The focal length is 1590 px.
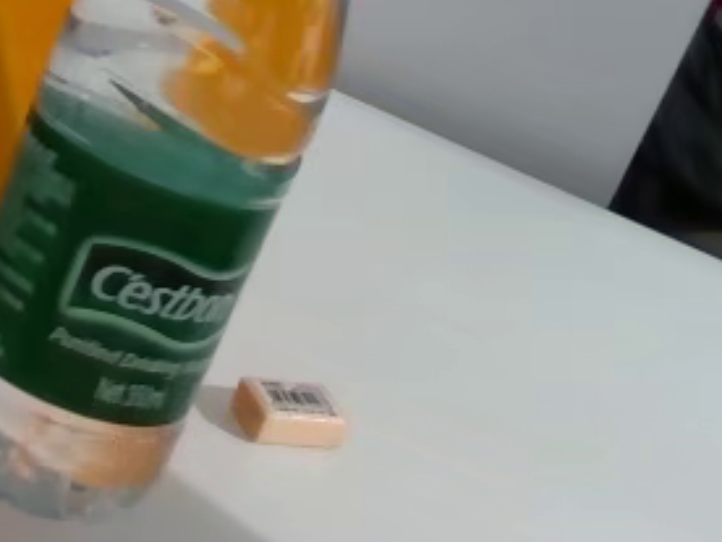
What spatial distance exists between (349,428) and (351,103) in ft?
1.092

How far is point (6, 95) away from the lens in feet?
1.349

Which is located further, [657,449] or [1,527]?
[657,449]

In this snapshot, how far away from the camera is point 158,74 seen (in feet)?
1.000

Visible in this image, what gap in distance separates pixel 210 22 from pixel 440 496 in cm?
25.2

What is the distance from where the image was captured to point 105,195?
30.7 cm

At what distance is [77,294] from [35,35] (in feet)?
0.810

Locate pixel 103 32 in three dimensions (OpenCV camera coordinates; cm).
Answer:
(-5.0, -4.7, 30.6)

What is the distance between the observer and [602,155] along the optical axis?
867mm

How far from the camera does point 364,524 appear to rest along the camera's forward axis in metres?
0.487

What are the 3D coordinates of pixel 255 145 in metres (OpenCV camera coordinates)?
(-0.021, -0.025, 0.313)

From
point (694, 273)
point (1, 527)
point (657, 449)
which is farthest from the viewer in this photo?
point (694, 273)

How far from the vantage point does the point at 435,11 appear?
2.792ft

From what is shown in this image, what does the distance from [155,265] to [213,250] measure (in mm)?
12

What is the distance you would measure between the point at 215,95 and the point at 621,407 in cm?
35.9

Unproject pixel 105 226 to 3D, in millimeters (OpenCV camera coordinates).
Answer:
(-50, -9, 309)

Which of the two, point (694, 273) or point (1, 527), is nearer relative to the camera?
point (1, 527)

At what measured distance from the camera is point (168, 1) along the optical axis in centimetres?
30.5

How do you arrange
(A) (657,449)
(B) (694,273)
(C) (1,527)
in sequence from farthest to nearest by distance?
(B) (694,273) → (A) (657,449) → (C) (1,527)

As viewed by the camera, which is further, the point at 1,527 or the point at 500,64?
the point at 500,64

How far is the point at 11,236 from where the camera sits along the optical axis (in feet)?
1.045

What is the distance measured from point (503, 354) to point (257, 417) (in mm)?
161

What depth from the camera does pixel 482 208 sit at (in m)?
0.769
